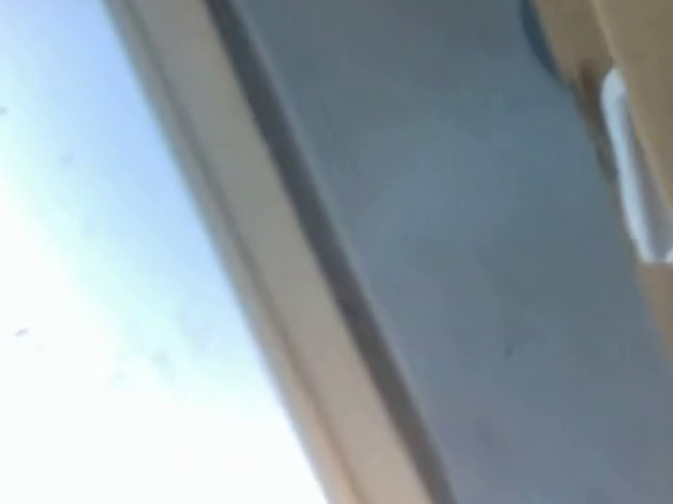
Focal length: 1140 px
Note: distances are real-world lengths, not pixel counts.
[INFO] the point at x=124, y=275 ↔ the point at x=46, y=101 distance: 1.7 inches
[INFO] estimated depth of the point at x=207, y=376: 11.2 inches
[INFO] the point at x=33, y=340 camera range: 10.0 inches
